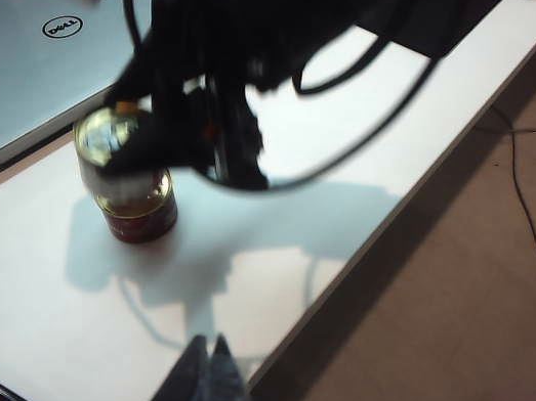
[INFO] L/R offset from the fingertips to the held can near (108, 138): left 7.8 centimetres
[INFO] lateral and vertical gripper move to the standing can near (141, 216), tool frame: left 6.9 centimetres / down 10.1 centimetres
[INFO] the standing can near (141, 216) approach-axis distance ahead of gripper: 19.3 centimetres
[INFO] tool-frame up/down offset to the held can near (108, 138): down 3.8 centimetres
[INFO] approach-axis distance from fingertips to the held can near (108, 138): 18.2 centimetres
